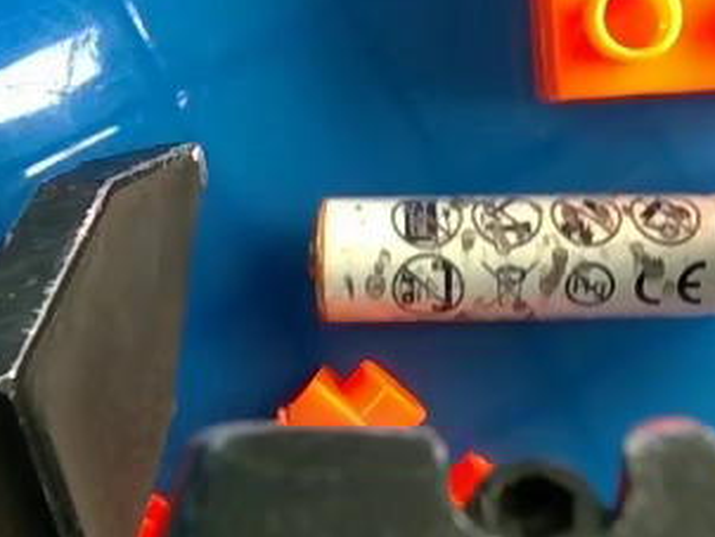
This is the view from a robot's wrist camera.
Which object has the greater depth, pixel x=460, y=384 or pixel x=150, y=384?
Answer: pixel x=460, y=384
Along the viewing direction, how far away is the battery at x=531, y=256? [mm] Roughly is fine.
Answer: ~97 mm
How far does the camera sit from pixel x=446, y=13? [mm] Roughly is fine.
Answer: ~108 mm
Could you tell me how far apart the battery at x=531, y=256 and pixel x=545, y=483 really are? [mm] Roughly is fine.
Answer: ~44 mm
